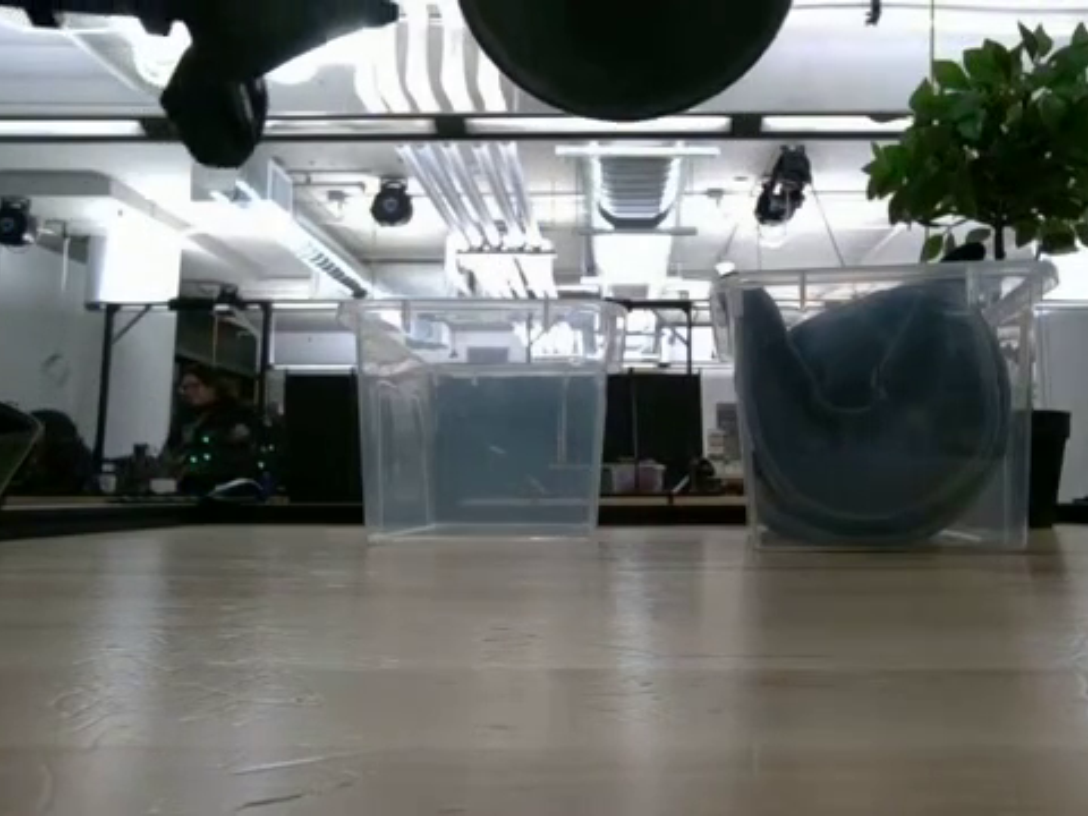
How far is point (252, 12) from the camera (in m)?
0.341
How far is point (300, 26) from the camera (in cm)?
33.6
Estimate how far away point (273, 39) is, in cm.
33.5
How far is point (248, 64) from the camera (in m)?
0.338
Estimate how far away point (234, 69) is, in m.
0.346
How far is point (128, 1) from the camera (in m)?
0.311
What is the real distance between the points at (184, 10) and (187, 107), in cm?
4.5
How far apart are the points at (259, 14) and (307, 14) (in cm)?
2.1
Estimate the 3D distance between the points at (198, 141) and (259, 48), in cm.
6.5
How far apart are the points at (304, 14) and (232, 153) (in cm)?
7.8
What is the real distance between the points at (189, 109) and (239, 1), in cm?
5.7
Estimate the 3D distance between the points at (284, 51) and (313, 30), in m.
0.017
